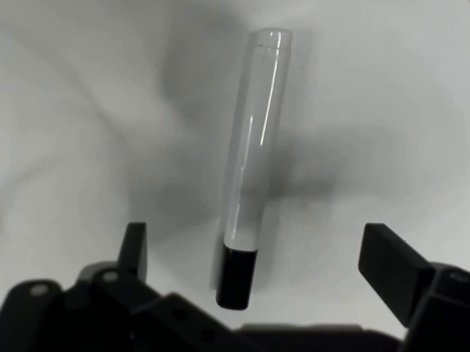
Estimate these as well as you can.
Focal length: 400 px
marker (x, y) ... (252, 170)
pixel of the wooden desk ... no wooden desk visible
